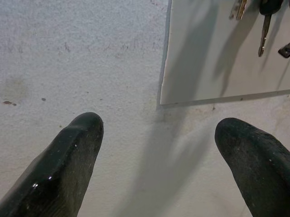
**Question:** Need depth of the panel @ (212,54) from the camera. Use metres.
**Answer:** The camera is 0.23 meters from the panel @ (212,54).

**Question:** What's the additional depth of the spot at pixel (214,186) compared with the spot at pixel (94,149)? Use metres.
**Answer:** It's 0.29 meters farther away.

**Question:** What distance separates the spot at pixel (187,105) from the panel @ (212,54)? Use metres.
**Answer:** Roughly 0.07 meters.

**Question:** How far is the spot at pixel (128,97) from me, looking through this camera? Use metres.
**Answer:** Around 0.22 meters.

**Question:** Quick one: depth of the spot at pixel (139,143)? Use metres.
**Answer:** I'd say 0.25 meters.

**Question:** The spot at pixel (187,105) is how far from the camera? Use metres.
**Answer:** Its depth is about 0.26 meters.

